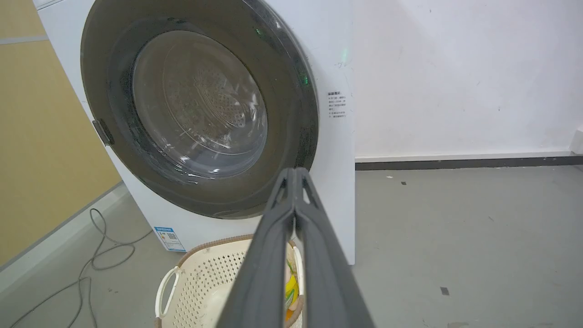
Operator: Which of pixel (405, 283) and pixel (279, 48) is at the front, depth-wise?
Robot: pixel (279, 48)
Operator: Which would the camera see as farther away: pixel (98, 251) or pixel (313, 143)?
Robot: pixel (98, 251)
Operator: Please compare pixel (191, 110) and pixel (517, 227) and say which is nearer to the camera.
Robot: pixel (191, 110)
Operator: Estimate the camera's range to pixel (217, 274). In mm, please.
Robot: 611mm
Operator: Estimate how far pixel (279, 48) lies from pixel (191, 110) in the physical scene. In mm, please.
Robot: 274mm
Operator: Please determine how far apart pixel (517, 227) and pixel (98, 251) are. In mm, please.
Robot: 1457mm
